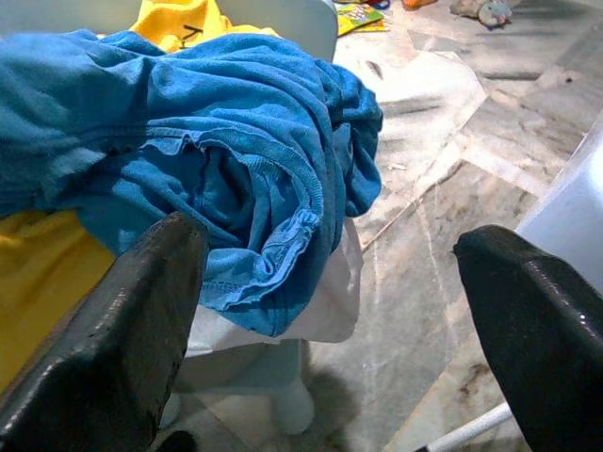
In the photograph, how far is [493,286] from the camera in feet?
0.275

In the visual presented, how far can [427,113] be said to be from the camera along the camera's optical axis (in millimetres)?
1260

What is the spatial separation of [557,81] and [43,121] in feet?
5.247

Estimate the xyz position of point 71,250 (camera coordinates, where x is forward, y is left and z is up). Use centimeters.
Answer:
(22.5, 13.5, -1.7)

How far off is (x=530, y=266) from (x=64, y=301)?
238 millimetres

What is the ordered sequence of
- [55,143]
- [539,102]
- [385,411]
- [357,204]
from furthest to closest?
[539,102] → [385,411] → [357,204] → [55,143]

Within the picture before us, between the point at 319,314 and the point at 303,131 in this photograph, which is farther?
the point at 319,314

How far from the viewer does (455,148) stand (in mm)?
1171

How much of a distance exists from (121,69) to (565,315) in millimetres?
237

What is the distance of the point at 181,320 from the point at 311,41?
40.6cm

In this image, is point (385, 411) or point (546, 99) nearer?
point (385, 411)

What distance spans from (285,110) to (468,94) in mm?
1274

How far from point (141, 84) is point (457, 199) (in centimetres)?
99.5

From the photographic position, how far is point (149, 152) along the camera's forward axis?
8.69 inches

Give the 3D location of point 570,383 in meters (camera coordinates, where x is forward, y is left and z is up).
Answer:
(0.063, -0.044, -0.027)

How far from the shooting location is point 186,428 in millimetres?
742

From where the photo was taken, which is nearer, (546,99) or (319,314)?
(319,314)

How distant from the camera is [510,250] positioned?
0.080m

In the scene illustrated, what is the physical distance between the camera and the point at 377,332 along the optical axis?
2.756 ft

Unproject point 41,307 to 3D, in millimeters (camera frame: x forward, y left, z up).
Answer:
(220, 149, -49)

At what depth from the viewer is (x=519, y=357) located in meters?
0.076

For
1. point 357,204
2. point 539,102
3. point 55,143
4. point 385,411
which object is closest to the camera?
point 55,143

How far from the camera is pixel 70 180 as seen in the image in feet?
0.682
